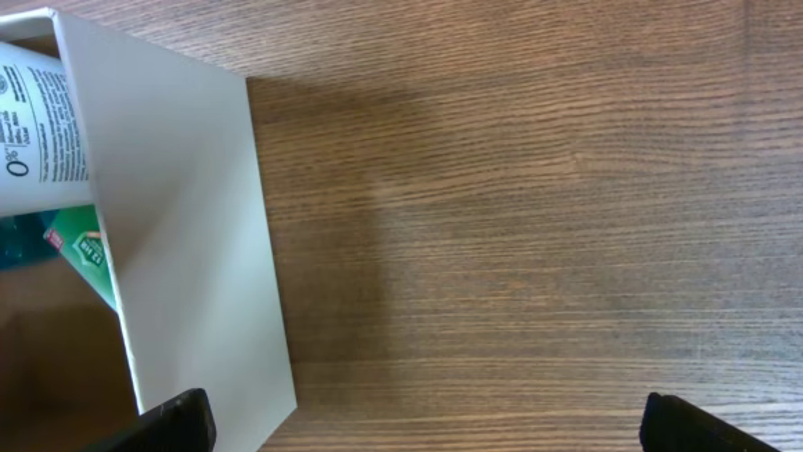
How far ahead along the tool axis is the white tube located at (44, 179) from the TCP (mm)?
Answer: 68
gripper to the white tube: go left or go right?
Answer: left
